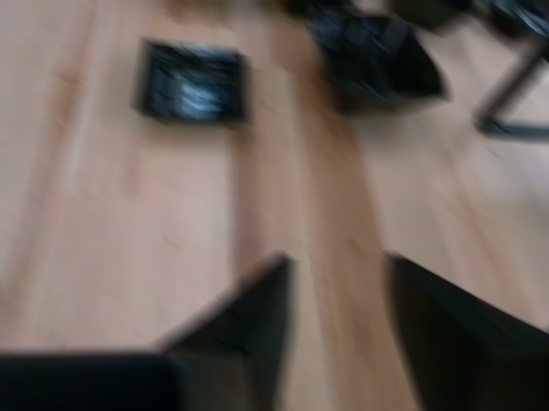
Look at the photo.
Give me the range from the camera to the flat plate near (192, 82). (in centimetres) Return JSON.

{"value_cm": 24.1}

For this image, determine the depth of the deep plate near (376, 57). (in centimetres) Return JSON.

{"value_cm": 28.4}

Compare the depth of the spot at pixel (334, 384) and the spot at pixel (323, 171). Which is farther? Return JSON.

{"value": "spot at pixel (323, 171)"}

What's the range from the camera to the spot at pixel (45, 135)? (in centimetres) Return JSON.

{"value_cm": 21.5}

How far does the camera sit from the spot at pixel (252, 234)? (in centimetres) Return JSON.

{"value_cm": 20.4}

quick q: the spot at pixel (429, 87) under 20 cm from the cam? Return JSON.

{"value": false}

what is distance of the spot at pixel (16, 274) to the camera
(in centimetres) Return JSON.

{"value_cm": 17.6}

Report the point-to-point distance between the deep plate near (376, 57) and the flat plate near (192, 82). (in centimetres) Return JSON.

{"value_cm": 14.3}

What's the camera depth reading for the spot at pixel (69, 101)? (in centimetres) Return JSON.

{"value_cm": 23.0}

